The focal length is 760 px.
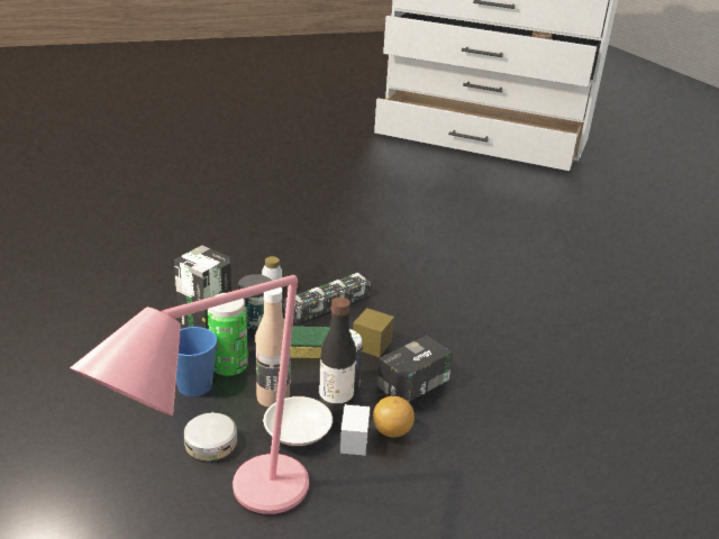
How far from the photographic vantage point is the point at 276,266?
1642 mm

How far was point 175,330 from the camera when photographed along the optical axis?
2.652 ft

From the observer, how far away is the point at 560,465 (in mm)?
1276

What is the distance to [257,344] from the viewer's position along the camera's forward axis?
1.31 m

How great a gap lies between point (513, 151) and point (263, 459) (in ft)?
4.99

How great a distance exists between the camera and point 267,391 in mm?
1348

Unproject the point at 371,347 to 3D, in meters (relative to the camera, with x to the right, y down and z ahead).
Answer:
(0.024, 0.156, 1.509)

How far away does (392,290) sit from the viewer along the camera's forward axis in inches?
68.14

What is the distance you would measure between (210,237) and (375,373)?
0.66m

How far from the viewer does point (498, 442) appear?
1316 millimetres

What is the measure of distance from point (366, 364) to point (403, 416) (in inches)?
8.82

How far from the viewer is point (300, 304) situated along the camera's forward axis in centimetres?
159.3

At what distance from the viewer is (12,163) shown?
2.22 m

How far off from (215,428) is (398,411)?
0.31 meters

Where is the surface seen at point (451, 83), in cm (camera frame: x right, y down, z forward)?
(30.5, -61.8, 251.7)

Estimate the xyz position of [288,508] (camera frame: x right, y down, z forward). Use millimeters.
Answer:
(-109, 364, 1157)

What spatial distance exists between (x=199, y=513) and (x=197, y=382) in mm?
273

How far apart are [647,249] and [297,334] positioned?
3.307ft
